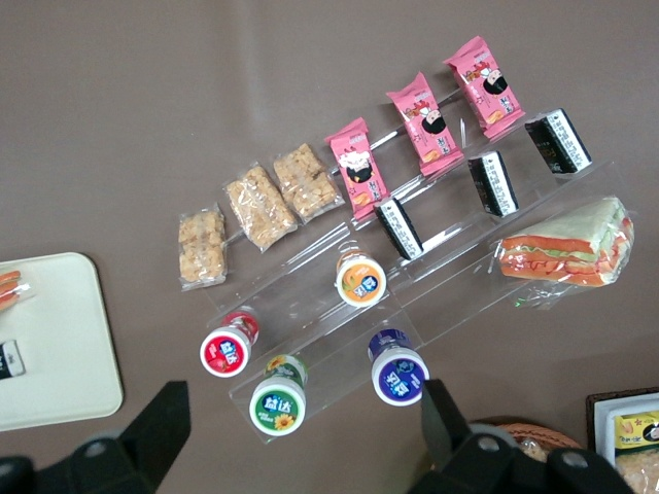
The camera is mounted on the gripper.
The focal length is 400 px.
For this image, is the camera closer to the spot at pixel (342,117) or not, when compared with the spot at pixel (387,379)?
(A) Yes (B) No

B

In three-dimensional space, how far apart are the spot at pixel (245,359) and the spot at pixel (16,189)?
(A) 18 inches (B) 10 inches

A

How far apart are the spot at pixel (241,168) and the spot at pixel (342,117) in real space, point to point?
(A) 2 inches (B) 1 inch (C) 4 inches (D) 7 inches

D

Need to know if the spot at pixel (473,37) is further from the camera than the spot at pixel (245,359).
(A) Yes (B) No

A

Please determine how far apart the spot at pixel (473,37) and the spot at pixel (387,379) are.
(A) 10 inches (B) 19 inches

B

